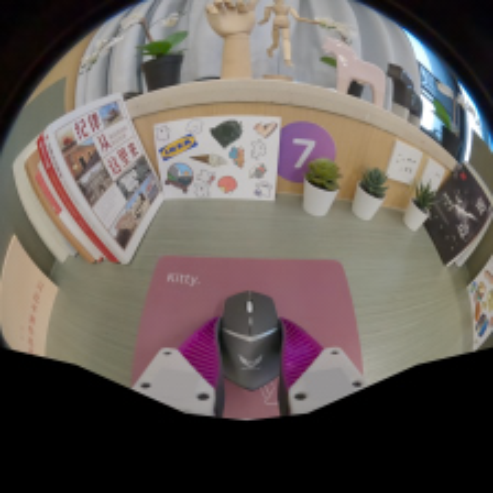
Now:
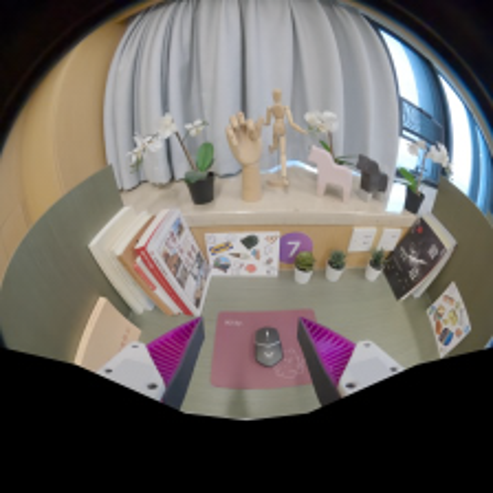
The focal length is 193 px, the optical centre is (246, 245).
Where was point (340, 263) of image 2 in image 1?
[379, 187]
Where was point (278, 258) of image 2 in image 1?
[276, 167]
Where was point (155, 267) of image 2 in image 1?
[50, 165]
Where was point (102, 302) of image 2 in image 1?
[12, 242]
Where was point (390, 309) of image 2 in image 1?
[439, 276]
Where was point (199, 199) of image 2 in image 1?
[155, 83]
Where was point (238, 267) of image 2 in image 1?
[206, 182]
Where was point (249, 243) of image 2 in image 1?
[226, 135]
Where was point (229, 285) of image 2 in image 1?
[189, 211]
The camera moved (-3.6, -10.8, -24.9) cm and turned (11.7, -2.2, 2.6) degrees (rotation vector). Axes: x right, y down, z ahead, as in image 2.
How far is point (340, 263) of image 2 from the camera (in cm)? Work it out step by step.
In image 1: (379, 187)
Lens distortion: too large to triangulate
Depth ≈ 53.1 cm
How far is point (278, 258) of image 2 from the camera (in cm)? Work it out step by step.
In image 1: (276, 167)
Lens distortion: too large to triangulate
Depth ≈ 56.7 cm
